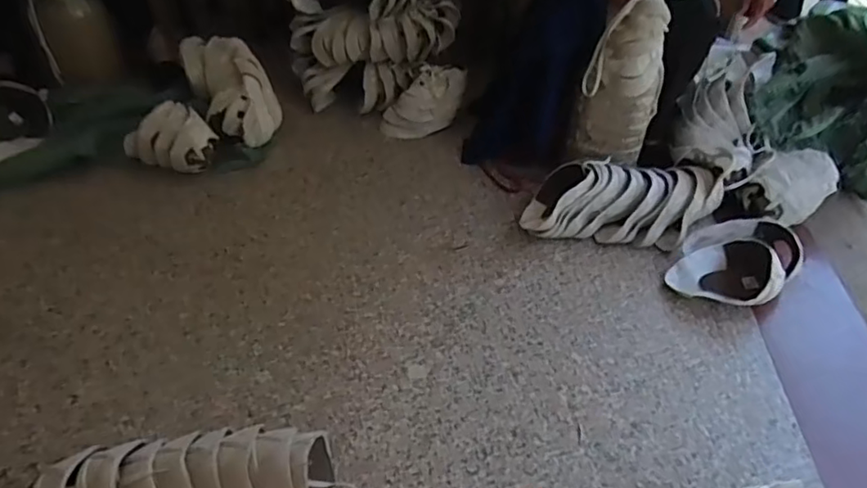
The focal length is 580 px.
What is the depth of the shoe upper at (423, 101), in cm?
158.1
